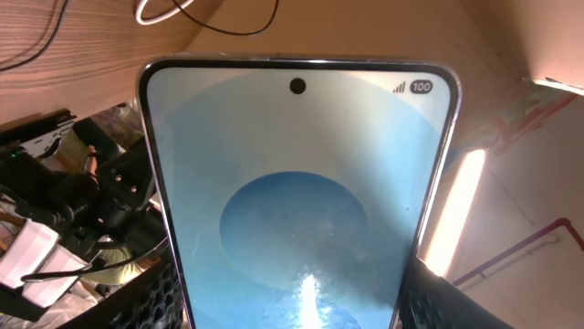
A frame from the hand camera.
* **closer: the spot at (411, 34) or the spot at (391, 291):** spot at (391, 291)
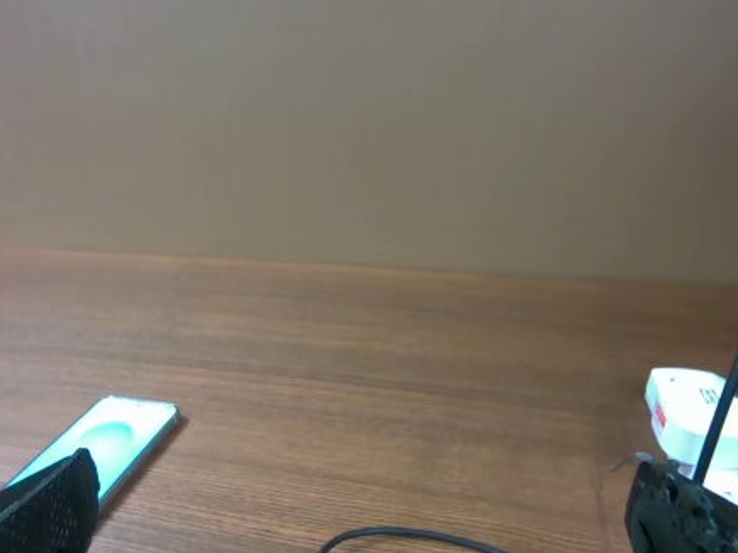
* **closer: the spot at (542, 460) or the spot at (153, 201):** spot at (542, 460)
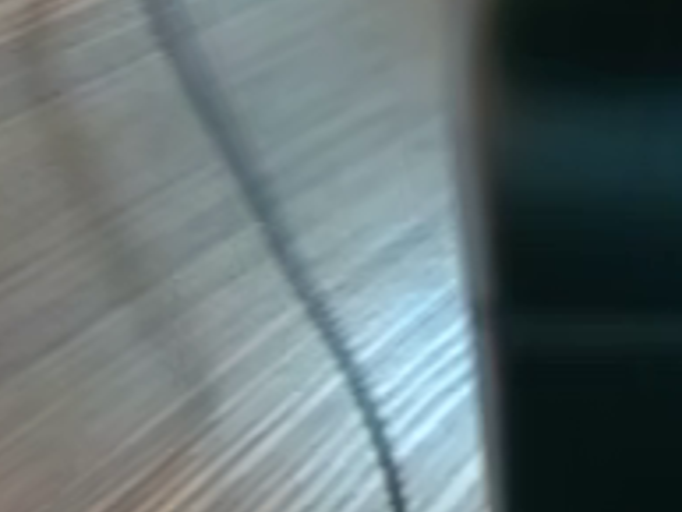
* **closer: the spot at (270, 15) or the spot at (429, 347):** spot at (270, 15)
